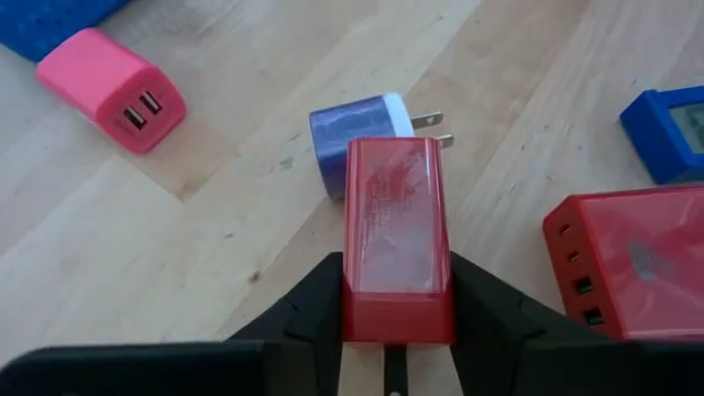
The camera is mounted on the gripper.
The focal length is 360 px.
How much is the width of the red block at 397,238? about 2.5 centimeters
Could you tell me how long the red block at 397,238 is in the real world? about 5.3 centimeters
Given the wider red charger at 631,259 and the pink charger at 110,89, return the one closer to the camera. the wider red charger
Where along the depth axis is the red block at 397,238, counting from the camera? about 8.7 centimeters
